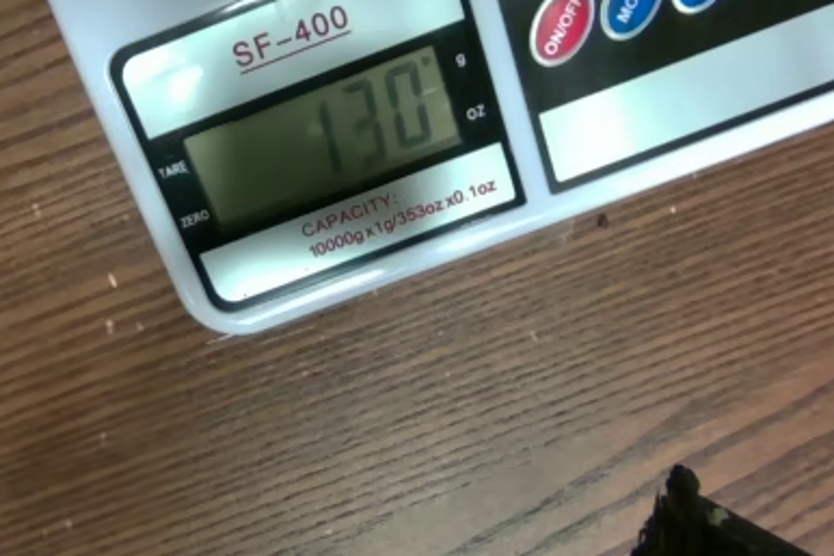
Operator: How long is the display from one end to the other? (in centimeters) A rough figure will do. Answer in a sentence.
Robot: Taking its longest dimension, the display measures about 5 cm.
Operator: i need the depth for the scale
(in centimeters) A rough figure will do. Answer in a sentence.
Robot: The camera is separated from the scale by 14 cm.
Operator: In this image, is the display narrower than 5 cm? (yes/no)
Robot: Yes.
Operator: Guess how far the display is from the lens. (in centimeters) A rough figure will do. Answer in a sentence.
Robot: Measured from the camera, the display is 14 cm away.
